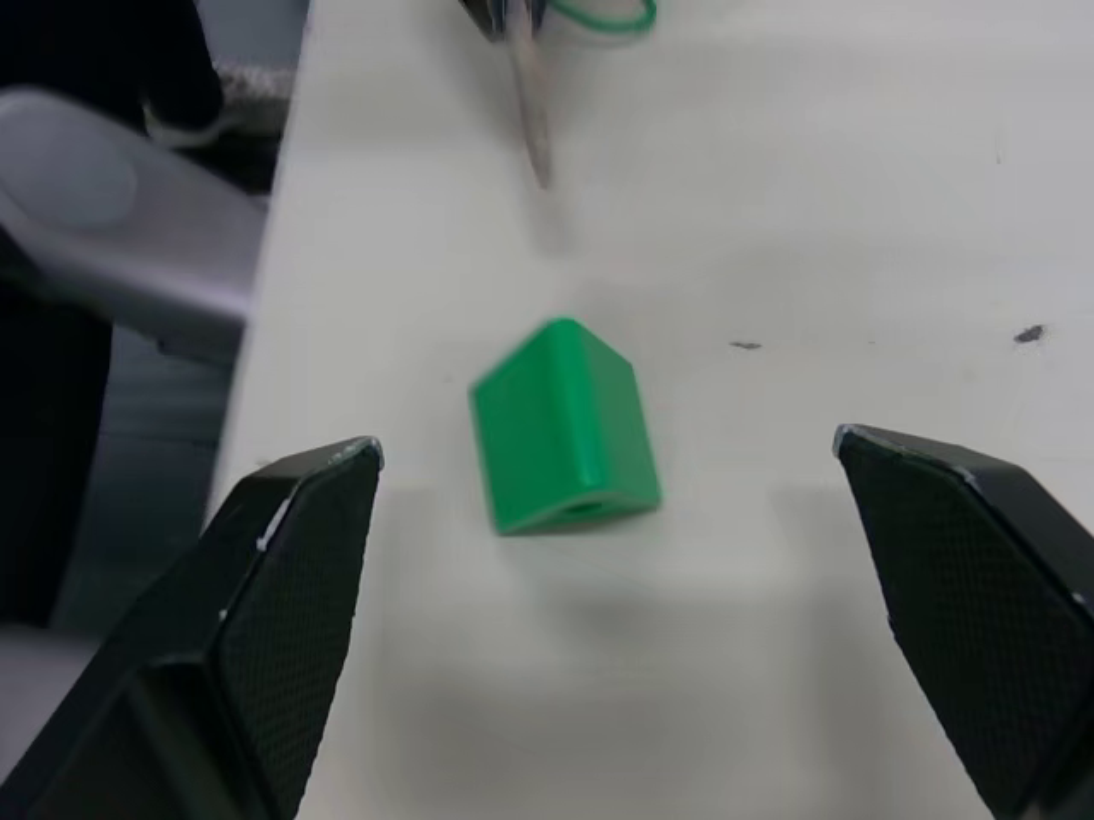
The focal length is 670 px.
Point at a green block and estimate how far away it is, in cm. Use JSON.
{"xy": [559, 426], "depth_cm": 10.5}
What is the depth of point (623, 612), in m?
0.116
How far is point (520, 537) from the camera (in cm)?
12.1
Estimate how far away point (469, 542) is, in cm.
12.0
